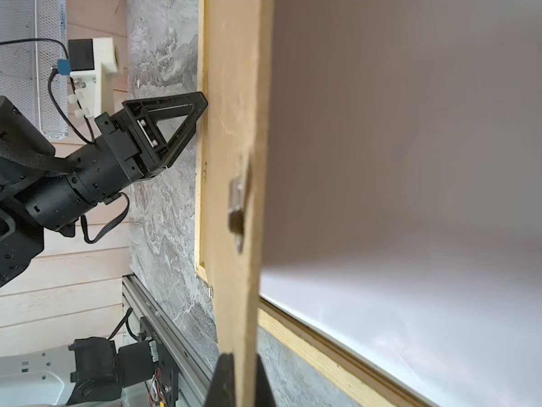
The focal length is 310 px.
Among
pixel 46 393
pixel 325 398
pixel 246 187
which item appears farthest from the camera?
pixel 46 393

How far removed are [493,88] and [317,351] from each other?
0.18 meters

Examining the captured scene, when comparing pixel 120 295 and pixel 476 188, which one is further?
pixel 120 295

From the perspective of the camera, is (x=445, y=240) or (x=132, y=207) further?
(x=132, y=207)

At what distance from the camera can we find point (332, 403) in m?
0.23

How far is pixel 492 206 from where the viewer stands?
0.479 feet

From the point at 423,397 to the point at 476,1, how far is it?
185 mm

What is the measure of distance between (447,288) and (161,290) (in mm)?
480

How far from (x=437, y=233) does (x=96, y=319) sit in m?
0.86

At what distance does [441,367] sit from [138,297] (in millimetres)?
625

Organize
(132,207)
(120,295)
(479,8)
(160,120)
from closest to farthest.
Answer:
(479,8) < (160,120) < (132,207) < (120,295)

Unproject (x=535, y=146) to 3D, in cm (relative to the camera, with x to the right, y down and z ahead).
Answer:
(10.5, -2.2, 13.4)

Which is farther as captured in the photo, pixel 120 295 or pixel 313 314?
pixel 120 295

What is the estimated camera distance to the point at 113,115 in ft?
0.94

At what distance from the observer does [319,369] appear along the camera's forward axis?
226 mm

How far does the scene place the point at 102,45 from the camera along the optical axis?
28.6cm

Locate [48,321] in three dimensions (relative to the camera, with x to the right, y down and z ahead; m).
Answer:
(-0.548, 0.271, 0.700)

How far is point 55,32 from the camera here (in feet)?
1.85

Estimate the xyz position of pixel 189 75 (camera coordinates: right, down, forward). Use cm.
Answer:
(-11.3, -16.3, 40.1)

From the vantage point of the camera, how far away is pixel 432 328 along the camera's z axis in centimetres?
16.9

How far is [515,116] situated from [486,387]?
0.371 ft

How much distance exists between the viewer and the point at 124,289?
77.5cm

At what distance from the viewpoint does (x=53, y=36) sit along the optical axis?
0.56 m
